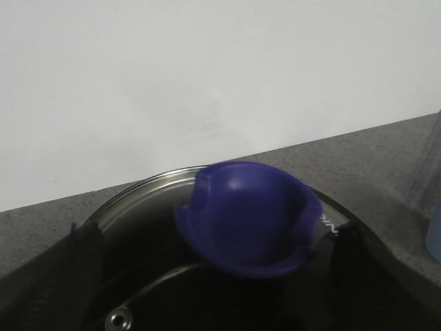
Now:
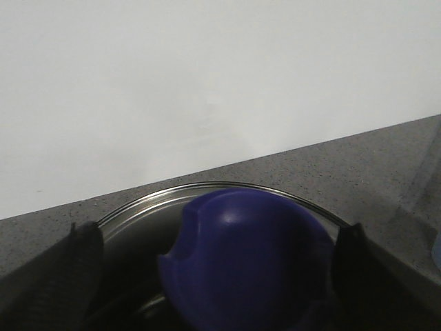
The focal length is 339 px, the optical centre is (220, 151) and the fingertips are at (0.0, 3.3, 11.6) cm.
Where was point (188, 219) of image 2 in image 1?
[199, 183]
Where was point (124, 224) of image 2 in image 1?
[134, 202]
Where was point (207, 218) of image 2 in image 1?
[216, 183]
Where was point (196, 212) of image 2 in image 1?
[207, 177]
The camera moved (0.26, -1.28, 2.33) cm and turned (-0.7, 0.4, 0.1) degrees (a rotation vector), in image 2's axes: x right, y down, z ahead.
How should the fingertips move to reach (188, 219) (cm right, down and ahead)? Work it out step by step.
Same point in image 1: (199, 183)
Lens distortion: small
Without the rotation = (199, 183) rotated by (0.7, -0.4, -0.1) degrees = (197, 179)
Parallax in y = 179 - 219 = -40 px
Pixels from centre = 179 - 151 = 28 px
Depth = (focal length × move down - pixels from centre × move ahead) / parallax = (339 × (-1.28) - 28 × 2.33) / (-40) = (-433.92 - 65.24) / (-40) = -499.16 / (-40) = 12.5 cm
Right of the camera = (x - centre x) × depth / focal length = (188 - 220) × 12.5 / 339 = -1.2 cm
Down from the camera = (y - centre y) × depth / focal length = (219 - 151) × 12.5 / 339 = 2.5 cm
From the fingertips = (right, down, depth) - fingertips = (-1.2, 2.5, 12.5) - (0.0, 3.3, 11.6) = (-1.2, -0.8, 0.9) cm
Between the fingers? maybe
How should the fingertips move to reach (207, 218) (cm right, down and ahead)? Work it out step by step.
Same point in image 1: (216, 183)
Lens distortion: small
Without the rotation = (216, 183) rotated by (0.7, -0.4, -0.1) degrees = (214, 179)
Parallax in y = 179 - 218 = -39 px
Pixels from centre = 179 - 151 = 28 px
Depth = (focal length × move down - pixels from centre × move ahead) / parallax = (339 × (-1.28) - 28 × 2.33) / (-39) = (-433.92 - 65.24) / (-39) = -499.16 / (-39) = 12.8 cm
Right of the camera = (x - centre x) × depth / focal length = (207 - 220) × 12.8 / 339 = -0.5 cm
Down from the camera = (y - centre y) × depth / focal length = (218 - 151) × 12.8 / 339 = 2.5 cm
From the fingertips = (right, down, depth) - fingertips = (-0.5, 2.5, 12.8) - (0.0, 3.3, 11.6) = (-0.5, -0.8, 1.2) cm
Between the fingers? maybe
